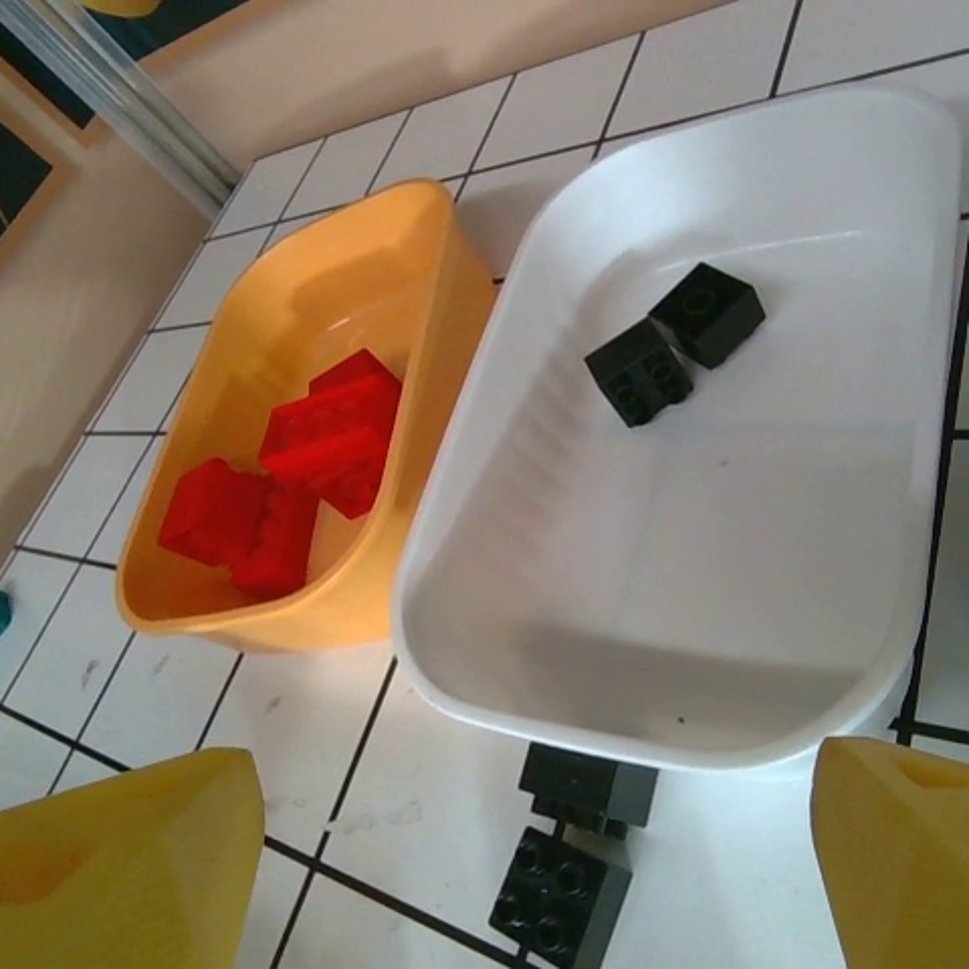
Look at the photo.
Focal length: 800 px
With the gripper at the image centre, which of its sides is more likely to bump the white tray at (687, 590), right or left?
Right.
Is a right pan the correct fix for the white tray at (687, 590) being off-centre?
Yes.
